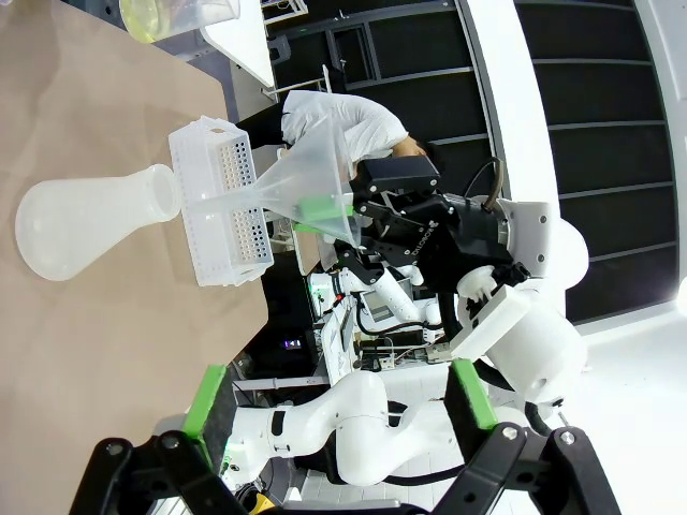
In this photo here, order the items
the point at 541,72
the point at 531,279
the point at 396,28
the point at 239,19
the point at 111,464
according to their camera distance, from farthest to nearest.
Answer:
the point at 396,28 > the point at 541,72 > the point at 239,19 > the point at 531,279 > the point at 111,464

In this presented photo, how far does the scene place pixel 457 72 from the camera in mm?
4189

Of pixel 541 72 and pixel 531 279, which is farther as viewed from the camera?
pixel 541 72

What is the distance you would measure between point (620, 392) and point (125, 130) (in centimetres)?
427.0

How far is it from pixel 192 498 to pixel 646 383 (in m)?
4.44

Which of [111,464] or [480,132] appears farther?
[480,132]

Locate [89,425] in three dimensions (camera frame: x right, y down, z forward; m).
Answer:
(-0.269, 0.170, 0.327)

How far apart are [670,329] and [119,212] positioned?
18.376 ft

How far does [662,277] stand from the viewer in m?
3.98

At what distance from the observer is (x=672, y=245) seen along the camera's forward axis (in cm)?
384.4

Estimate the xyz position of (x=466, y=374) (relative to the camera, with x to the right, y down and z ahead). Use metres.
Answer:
(0.046, 0.040, 0.134)

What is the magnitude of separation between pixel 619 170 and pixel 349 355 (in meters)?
4.05

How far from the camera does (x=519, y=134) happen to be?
4005 millimetres

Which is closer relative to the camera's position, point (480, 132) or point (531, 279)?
point (531, 279)

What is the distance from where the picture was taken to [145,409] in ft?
1.41

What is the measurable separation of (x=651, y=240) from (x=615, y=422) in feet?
8.67

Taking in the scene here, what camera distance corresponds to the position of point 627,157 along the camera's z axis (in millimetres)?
3734

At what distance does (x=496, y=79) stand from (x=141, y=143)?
4444 millimetres

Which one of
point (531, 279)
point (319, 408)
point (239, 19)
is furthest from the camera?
point (239, 19)

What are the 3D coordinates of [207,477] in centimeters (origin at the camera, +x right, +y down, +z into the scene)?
(-3.3, 5.1, 8.1)

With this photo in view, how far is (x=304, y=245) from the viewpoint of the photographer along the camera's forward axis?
188.7 centimetres

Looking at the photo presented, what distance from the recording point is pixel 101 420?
34.8 cm

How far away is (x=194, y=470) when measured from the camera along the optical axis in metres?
0.08
